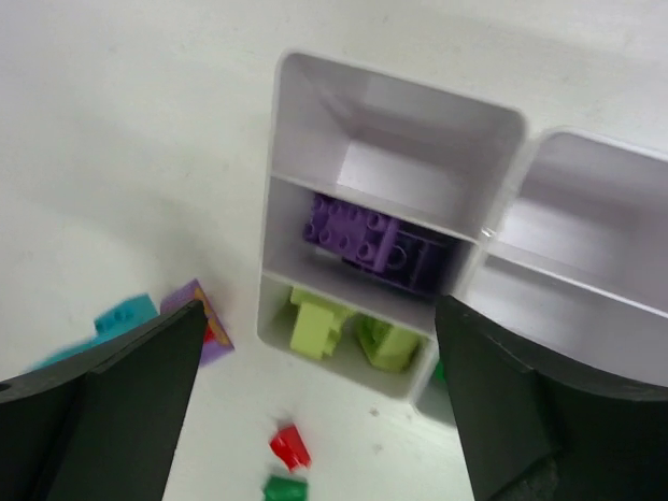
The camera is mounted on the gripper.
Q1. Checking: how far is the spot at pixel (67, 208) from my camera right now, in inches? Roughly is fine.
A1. 14

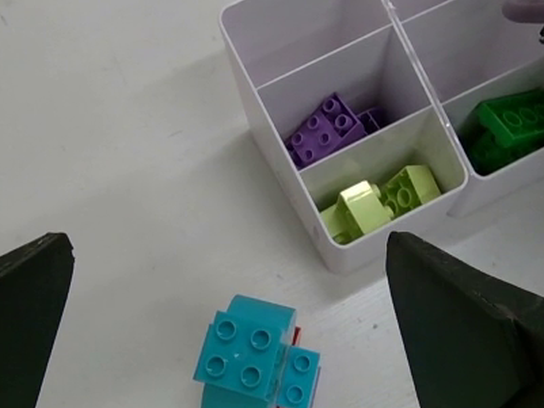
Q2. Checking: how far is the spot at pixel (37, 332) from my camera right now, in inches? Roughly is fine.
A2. 5

